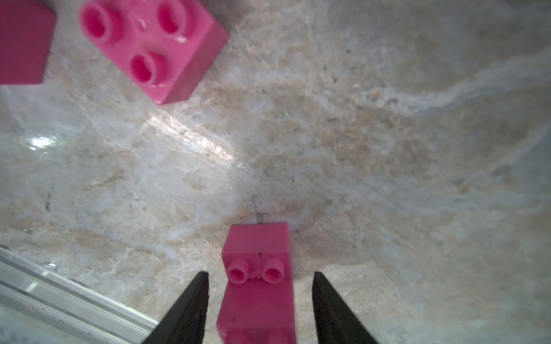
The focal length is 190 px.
True or false: from the camera, it is false that the red lego located at (163,39) is right of the pink brick located at (255,251)?
a: true
b: false
a
If someone denied that the red lego located at (163,39) is nearer the camera than the pink brick located at (255,251), would they be wrong or right?
a: wrong
b: right
a
With fake shallow focus locked on the nearest part of the scene, which of the pink brick located at (255,251) or the red lego located at (163,39) would look softer?
a: the pink brick
b: the red lego
a
Exchanging the pink brick located at (255,251) with the red lego located at (163,39), does the red lego located at (163,39) travel toward the image's right or left side?
a: right
b: left
a
Scanning upward from the bottom edge of the image, which of the pink brick located at (255,251) or the red lego located at (163,39) do you hit last?
a: the pink brick
b: the red lego
b
